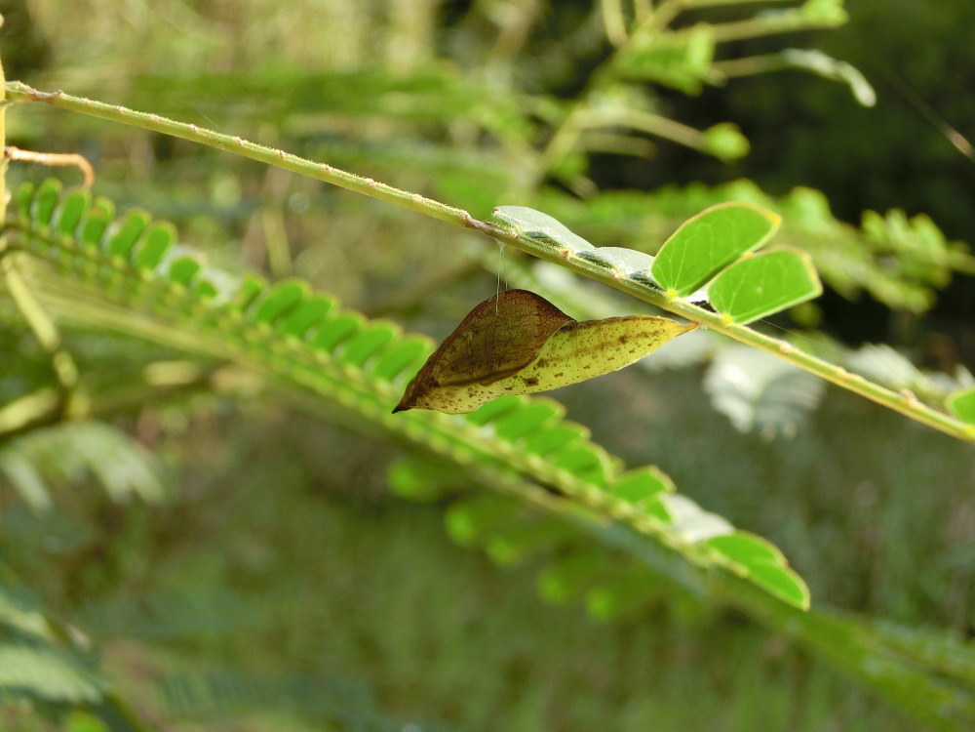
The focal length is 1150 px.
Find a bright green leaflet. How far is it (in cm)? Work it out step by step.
Location: (711, 245)
Opposite edges: (654, 278), (769, 211)
Span in pixels = √((769 - 654)² + (278 - 211)²) = 133 px
True span ≈ 1.2 cm
Depth = focal length × true span / span in pixels = 1150 × 1.2 / 133 = 10.4 cm
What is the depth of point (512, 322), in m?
0.097
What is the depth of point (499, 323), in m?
0.098
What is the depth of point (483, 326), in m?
0.097
